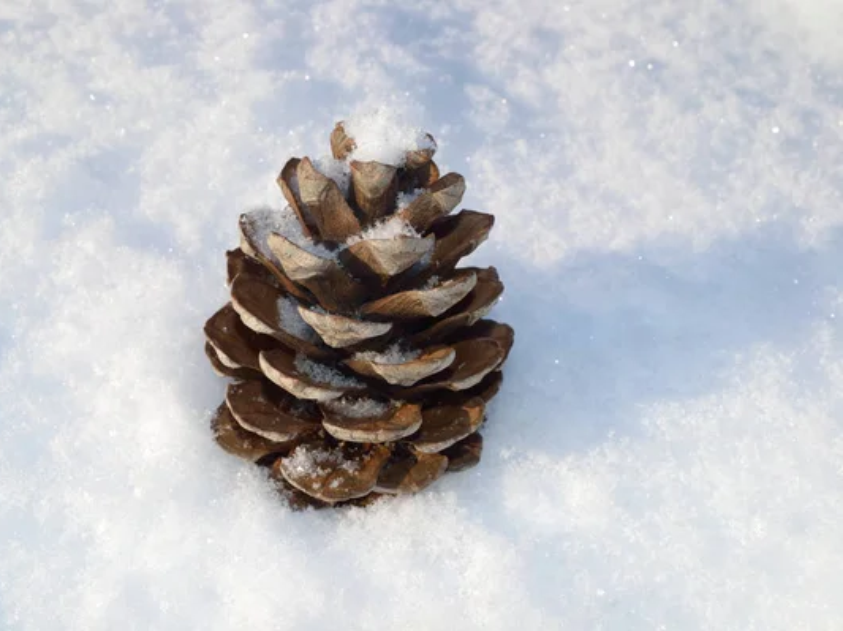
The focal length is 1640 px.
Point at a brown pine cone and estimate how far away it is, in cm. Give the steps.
Position in the image: (359, 329)
Edges: (334, 503), (381, 165)
Apparent size = √((381 - 334)² + (503 - 165)²) = 341 px
Actual size ≈ 6.3 cm
Distance from the camera = focal length × actual size / apparent size = 1640 × 6.3 / 341 = 30.3 cm
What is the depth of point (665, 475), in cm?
31.3
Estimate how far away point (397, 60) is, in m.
0.375
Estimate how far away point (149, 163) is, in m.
0.352
